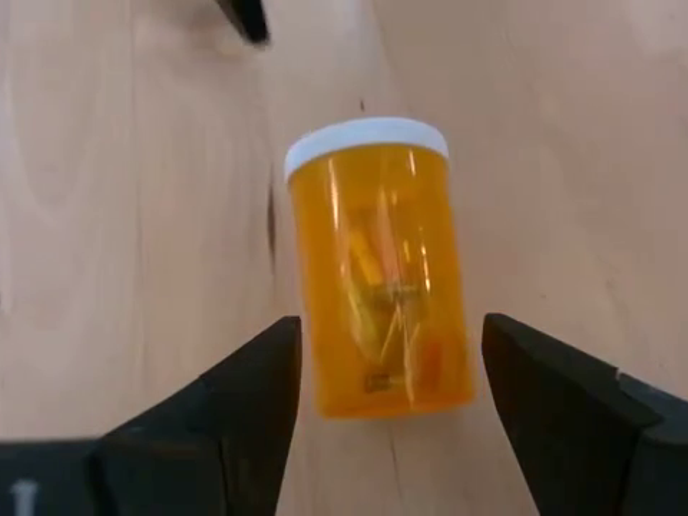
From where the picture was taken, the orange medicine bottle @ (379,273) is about 9.4 centimetres away.
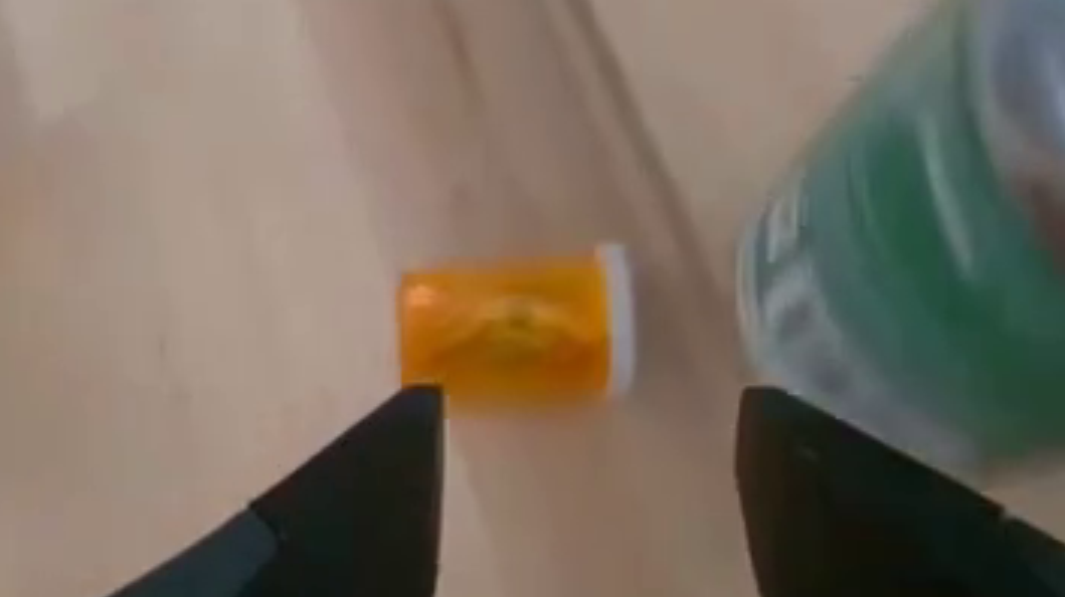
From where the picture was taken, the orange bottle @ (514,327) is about 28.2 centimetres away.
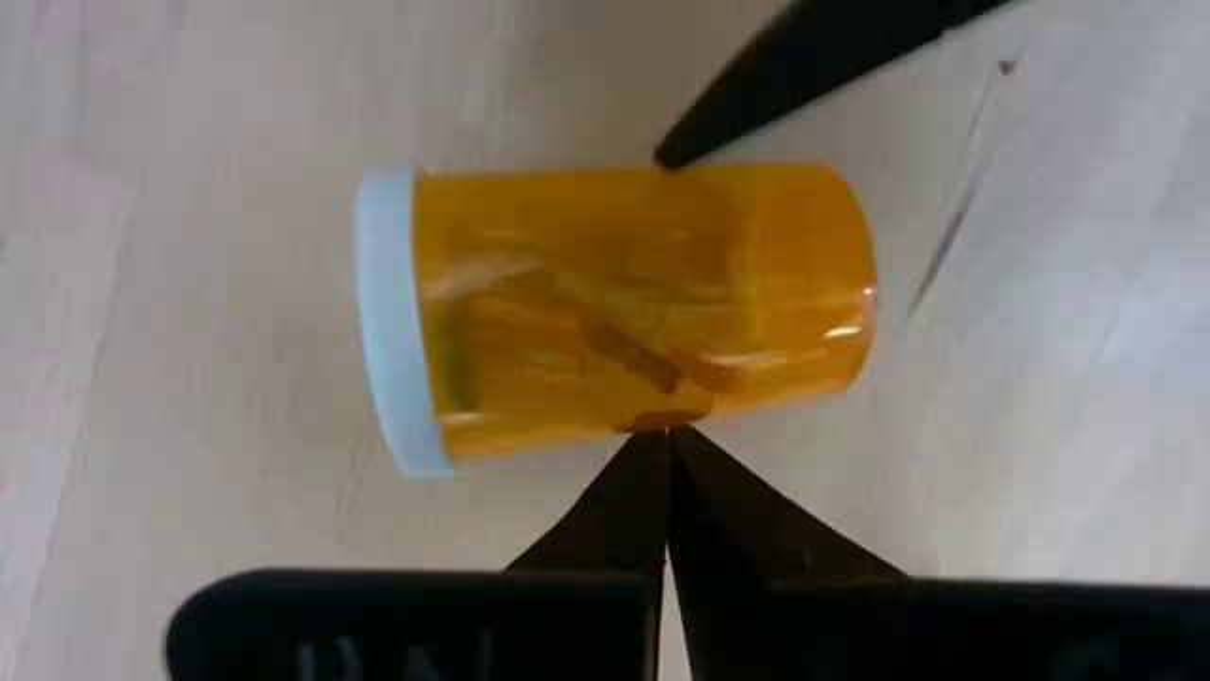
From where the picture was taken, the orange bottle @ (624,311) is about 8.8 centimetres away.
